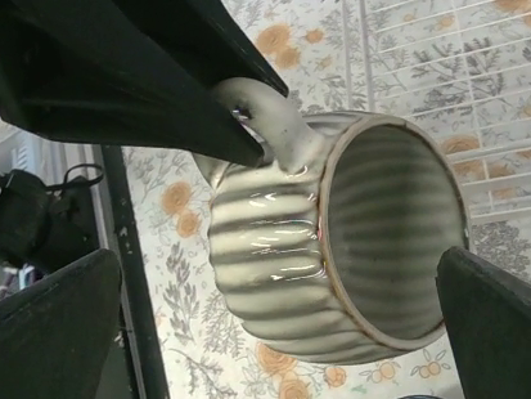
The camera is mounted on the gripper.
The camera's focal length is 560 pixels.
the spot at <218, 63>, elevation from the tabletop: 33 cm.
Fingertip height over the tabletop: 33 cm.
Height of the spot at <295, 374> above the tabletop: 0 cm.
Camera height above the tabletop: 45 cm.
